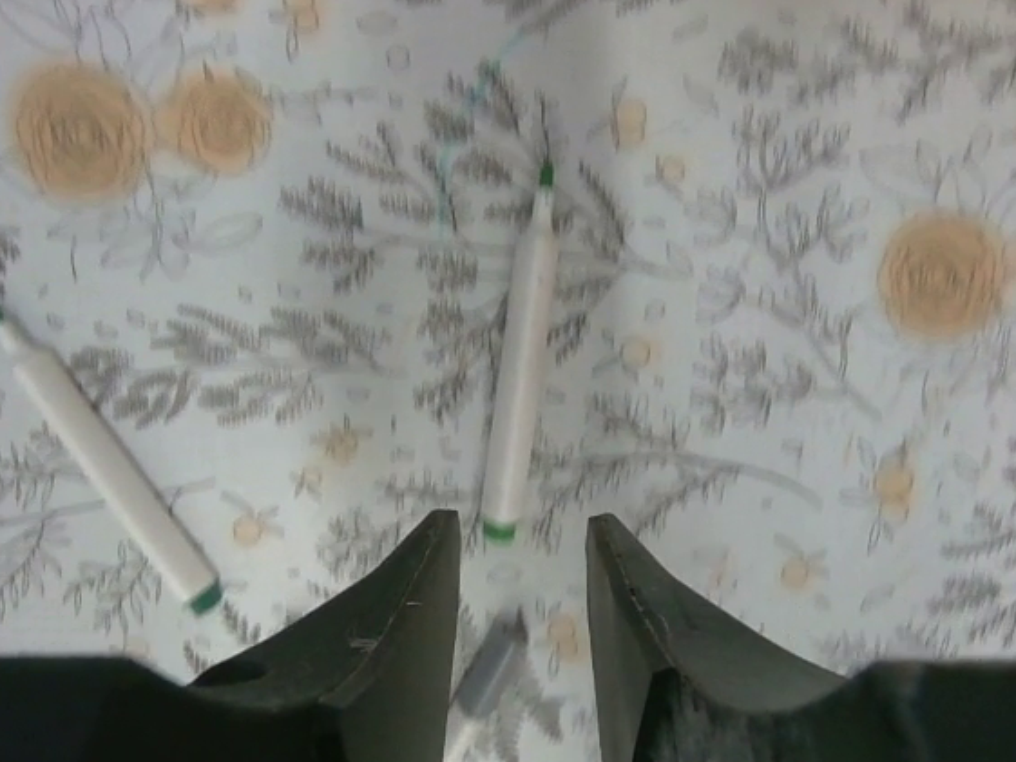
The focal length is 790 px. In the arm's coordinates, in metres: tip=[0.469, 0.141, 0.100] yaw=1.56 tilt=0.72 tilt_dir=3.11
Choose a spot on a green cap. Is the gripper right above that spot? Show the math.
Green cap: pixel (207, 600)
Spot straight below the gripper: (521, 449)
Gap right in the image ≈ -0.099 m
Gap up in the image ≈ -0.047 m
Image right, in the arm's axes = (cos(yaw), sin(yaw)) = (cos(1.56), sin(1.56)) = (0.011, 1.000)
Image up, in the arm's axes = (-sin(yaw), cos(yaw)) = (-1.000, 0.011)
Move = gap right · image right + gap up · image up = -0.099 · (0.011, 1.000) + (-0.047) · (-1.000, 0.011) = (0.046, -0.100) m
Target = tip + move = (0.469, 0.141) + (0.046, -0.100) = (0.515, 0.041) m
Length of the move = √(0.046² + (-0.100)²) = 0.110 m
Lined up (within 0.02 m)? 0.110 ≥ 0.02, so no
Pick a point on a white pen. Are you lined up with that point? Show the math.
White pen: pixel (89, 440)
Spot straight below the gripper: (521, 449)
Gap right in the image ≈ -0.131 m
Gap up in the image ≈ 0.005 m
Image right, in the arm's axes = (cos(yaw), sin(yaw)) = (cos(1.56), sin(1.56)) = (0.011, 1.000)
Image up, in the arm's axes = (-sin(yaw), cos(yaw)) = (-1.000, 0.011)
Move = gap right · image right + gap up · image up = -0.131 · (0.011, 1.000) + 0.005 · (-1.000, 0.011) = (-0.006, -0.131) m
Target = tip + move = (0.469, 0.141) + (-0.006, -0.131) = (0.463, 0.010) m
Length of the move = √((-0.006)² + (-0.131)²) = 0.131 m
Lined up (within 0.02 m)? 0.131 ≥ 0.02, so no
